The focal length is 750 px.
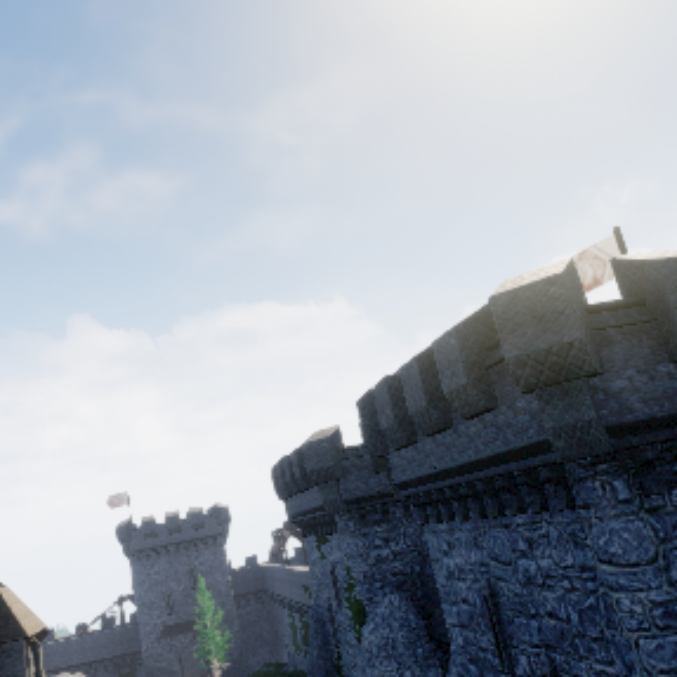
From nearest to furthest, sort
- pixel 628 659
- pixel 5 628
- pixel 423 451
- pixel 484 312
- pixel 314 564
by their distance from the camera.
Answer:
pixel 628 659 < pixel 484 312 < pixel 423 451 < pixel 314 564 < pixel 5 628

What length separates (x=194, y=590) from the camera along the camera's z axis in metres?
78.0

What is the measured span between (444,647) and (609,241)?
55.5 feet

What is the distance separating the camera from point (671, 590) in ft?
44.5

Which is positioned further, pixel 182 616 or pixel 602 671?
pixel 182 616

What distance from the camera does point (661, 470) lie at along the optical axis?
46.4 feet

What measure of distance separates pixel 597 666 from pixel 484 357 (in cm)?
602

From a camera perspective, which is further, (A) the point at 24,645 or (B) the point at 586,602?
(A) the point at 24,645

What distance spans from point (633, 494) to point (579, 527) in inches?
48.9

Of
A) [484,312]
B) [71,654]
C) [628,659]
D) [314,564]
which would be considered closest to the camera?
[628,659]

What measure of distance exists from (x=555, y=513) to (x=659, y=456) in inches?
95.3

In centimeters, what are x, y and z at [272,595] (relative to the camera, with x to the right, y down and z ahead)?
(-716, 2613, 7759)

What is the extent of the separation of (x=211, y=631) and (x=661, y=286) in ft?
214

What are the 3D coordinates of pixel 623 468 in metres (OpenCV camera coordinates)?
(4.90, 2.26, 13.98)

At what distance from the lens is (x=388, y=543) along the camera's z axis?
1286 inches

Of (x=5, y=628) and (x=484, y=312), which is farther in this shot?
(x=5, y=628)

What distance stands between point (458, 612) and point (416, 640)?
1132 cm

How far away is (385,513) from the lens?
3285cm

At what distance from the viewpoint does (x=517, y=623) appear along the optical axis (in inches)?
696

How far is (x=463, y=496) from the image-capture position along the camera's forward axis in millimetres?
19344

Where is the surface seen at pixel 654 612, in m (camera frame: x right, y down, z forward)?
(5.15, 4.54, 13.42)

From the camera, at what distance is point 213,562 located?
79.2m

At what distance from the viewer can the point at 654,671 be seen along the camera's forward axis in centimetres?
1329
